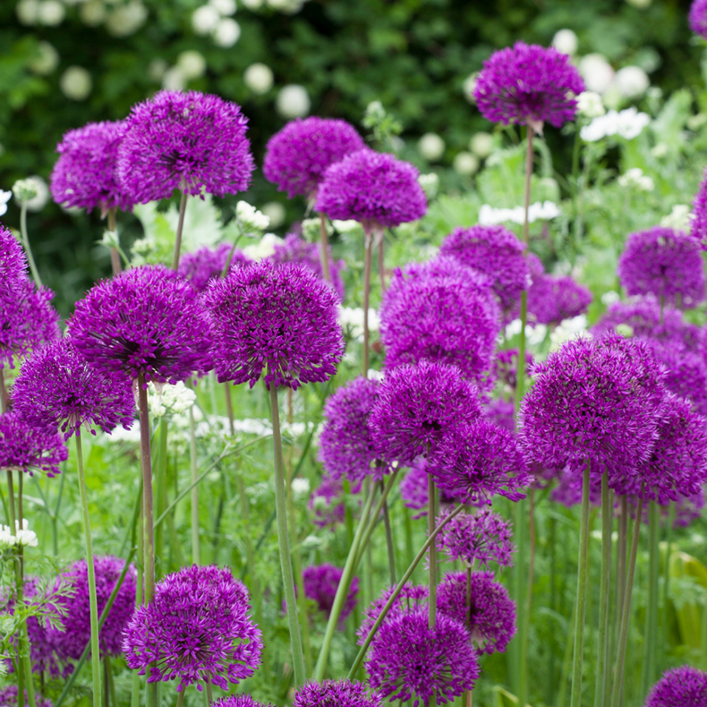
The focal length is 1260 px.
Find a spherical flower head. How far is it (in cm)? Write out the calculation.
Pixel: (593, 406)
Edge pixels: (524, 451), (656, 362)
Span in pixels = √((656 − 524)² + (451 − 362)²) = 159 px
True span ≈ 10.0 cm
Depth = focal length × true span ÷ span in pixels = 1260 × 10.0 ÷ 159 = 79.2 cm
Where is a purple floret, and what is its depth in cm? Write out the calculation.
Pixel: (195, 630)
Edge pixels: (123, 645), (250, 618)
Span in pixels = √((250 − 123)² + (645 − 618)²) = 130 px
True span ≈ 8.0 cm
Depth = focal length × true span ÷ span in pixels = 1260 × 8.0 ÷ 130 = 77.5 cm
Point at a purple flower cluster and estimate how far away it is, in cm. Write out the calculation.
Pixel: (527, 87)
Edge pixels: (475, 87), (582, 87)
Span in pixels = 582 − 475 = 107 px
True span ≈ 9.5 cm
Depth = focal length × true span ÷ span in pixels = 1260 × 9.5 ÷ 107 = 111.9 cm
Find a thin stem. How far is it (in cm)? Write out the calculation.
Pixel: (285, 544)
Edge pixels: (272, 385), (300, 684)
Span in pixels = √((300 − 272)² + (684 − 385)²) = 300 px
True span ≈ 19.3 cm
Depth = focal length × true span ÷ span in pixels = 1260 × 19.3 ÷ 300 = 81.1 cm
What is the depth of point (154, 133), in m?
0.909
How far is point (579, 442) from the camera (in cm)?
78.3
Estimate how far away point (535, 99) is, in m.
1.115
